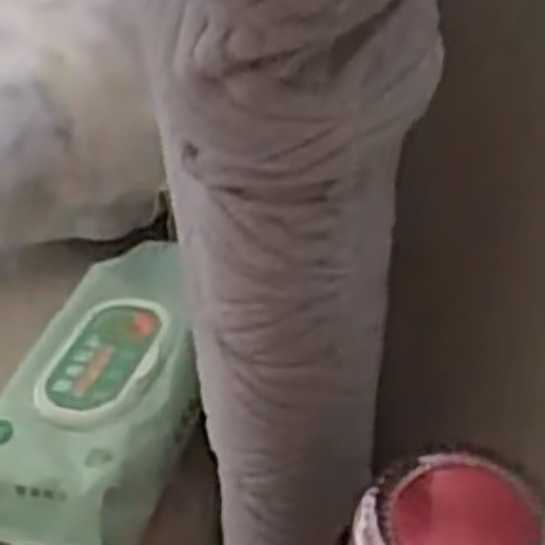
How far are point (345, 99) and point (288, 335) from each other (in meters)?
0.108

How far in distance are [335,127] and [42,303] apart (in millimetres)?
484

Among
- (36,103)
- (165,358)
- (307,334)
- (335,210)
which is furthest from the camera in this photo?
(36,103)

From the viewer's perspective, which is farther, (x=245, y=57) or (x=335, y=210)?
(x=335, y=210)

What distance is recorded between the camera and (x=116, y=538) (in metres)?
0.611

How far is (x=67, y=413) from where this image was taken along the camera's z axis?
25.43 inches

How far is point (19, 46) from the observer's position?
2.607 feet

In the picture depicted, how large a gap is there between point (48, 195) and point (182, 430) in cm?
21.4

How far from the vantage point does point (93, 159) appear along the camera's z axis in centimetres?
77.5

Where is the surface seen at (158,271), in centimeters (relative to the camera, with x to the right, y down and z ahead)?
(-7.3, -0.1, 73.9)

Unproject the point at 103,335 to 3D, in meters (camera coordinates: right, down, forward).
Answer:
(-0.101, 0.038, 0.690)

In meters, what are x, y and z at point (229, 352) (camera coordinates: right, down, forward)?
(-0.016, 0.031, 0.449)

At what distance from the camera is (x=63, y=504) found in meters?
0.608

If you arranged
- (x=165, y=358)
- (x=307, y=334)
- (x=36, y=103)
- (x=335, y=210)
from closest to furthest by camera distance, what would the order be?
(x=335, y=210) → (x=307, y=334) → (x=165, y=358) → (x=36, y=103)

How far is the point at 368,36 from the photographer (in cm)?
33.8

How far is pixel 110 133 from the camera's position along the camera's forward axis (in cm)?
77.0

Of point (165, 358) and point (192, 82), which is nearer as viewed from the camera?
point (192, 82)

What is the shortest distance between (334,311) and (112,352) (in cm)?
28.8

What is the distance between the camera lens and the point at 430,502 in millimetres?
368

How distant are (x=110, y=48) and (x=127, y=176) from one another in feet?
0.282

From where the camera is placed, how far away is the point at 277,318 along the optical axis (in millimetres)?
423

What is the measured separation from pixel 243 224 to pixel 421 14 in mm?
91

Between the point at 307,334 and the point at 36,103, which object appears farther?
the point at 36,103
